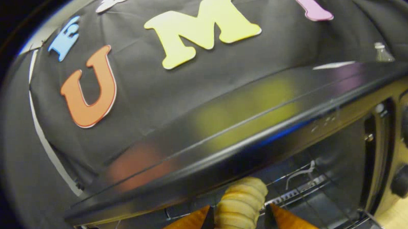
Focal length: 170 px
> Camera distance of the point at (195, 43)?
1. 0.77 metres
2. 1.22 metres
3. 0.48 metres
3
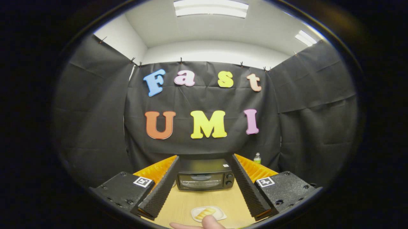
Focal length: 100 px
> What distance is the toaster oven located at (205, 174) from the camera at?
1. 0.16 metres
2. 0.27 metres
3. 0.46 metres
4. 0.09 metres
3
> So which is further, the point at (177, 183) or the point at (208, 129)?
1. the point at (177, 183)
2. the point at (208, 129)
2
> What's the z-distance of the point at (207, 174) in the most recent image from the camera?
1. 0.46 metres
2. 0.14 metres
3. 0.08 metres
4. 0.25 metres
1
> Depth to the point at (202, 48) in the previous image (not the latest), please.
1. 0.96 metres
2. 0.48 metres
2
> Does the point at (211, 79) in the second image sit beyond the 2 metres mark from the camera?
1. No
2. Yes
1
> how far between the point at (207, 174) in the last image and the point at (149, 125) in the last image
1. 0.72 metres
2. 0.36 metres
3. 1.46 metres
1
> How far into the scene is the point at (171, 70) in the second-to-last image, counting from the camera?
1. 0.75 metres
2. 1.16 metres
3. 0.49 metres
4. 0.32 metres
3
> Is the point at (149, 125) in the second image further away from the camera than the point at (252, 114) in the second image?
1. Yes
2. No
2
